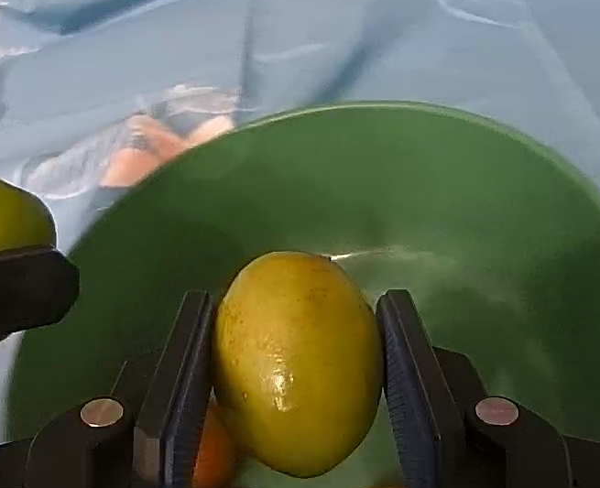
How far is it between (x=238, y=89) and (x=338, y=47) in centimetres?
7.3

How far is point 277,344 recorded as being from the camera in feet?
0.33

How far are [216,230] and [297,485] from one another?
0.11 m

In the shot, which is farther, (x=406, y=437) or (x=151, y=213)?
(x=151, y=213)

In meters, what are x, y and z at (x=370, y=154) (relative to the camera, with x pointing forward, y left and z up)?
(0.223, -0.028, 0.036)

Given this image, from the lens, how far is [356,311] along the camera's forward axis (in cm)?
10.9

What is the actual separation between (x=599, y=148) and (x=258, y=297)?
0.24 m

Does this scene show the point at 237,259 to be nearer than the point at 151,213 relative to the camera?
No

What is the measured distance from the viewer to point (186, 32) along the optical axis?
1.498ft

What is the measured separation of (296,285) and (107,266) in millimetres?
135

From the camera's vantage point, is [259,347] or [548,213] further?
[548,213]

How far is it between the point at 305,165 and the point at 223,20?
0.28 metres

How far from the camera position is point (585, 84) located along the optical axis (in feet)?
0.99

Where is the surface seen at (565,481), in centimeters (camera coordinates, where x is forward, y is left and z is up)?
(6.6, -3.6, -3.4)

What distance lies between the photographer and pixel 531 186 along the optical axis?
18.3 cm

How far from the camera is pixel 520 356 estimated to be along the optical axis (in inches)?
7.93

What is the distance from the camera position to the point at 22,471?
0.07 meters

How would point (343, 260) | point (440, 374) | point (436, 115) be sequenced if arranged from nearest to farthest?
point (440, 374) < point (436, 115) < point (343, 260)

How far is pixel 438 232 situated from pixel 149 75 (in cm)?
29.3

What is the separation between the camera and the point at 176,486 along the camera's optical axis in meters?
0.08

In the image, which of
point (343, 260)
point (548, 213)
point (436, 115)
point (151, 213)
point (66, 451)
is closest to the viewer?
point (66, 451)

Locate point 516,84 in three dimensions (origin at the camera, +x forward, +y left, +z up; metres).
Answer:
(0.314, -0.132, 0.093)

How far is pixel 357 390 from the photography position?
0.10m
